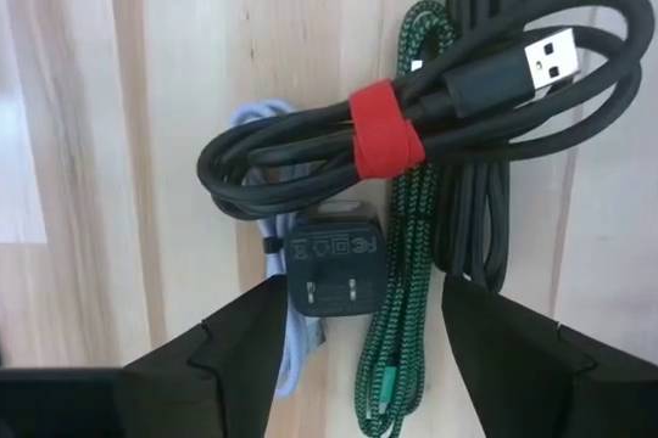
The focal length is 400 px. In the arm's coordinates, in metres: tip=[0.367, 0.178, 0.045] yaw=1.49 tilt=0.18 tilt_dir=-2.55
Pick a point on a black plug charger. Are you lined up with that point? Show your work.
Black plug charger: at (334, 263)
Spot straight below the gripper: (368, 272)
Offset right in the picture: about -0.010 m
Offset up in the picture: about 0.004 m
Picture right, in the arm's axes = (cos(yaw), sin(yaw)) = (cos(1.49), sin(1.49)) = (0.081, 0.997)
Picture up, in the arm's axes = (-sin(yaw), cos(yaw)) = (-0.997, 0.081)
Move = offset right * picture right + offset up * picture up = -0.010 * (0.081, 0.997) + 0.004 * (-0.997, 0.081) = (-0.005, -0.010) m
Goal = tip + move = (0.367, 0.178) + (-0.005, -0.010) = (0.362, 0.168) m
Length of the move = sqrt((-0.005)^2 + (-0.010)^2) = 0.011 m
Lined up (within 0.02 m)? 0.011 < 0.02, so yes
